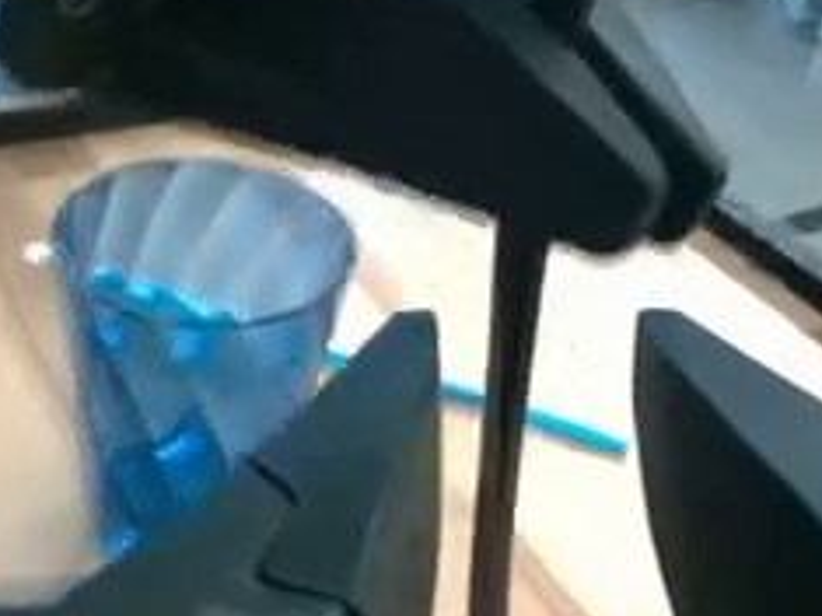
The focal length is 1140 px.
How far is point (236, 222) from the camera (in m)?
0.375
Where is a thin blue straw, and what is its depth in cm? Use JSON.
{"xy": [564, 428], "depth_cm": 45.6}
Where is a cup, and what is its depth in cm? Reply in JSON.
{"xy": [204, 253], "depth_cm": 38.0}
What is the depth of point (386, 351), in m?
0.094
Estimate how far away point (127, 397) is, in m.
0.323
